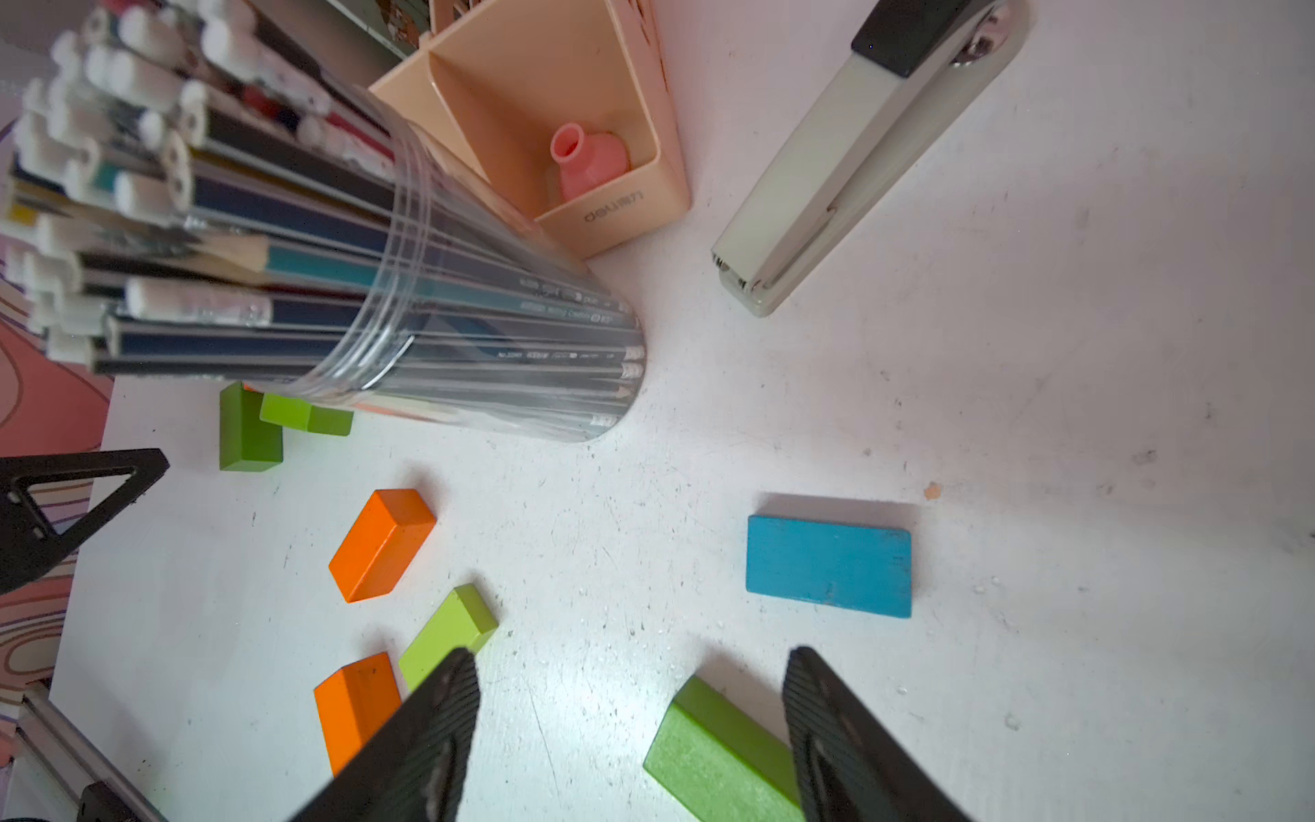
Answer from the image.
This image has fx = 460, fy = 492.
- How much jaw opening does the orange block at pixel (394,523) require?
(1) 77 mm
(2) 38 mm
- 2
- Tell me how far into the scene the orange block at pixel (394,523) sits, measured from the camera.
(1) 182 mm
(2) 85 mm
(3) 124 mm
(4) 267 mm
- 4
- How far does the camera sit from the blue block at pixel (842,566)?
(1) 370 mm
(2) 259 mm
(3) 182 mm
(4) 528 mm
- 3
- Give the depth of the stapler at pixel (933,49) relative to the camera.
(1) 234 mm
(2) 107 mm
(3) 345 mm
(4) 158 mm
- 4
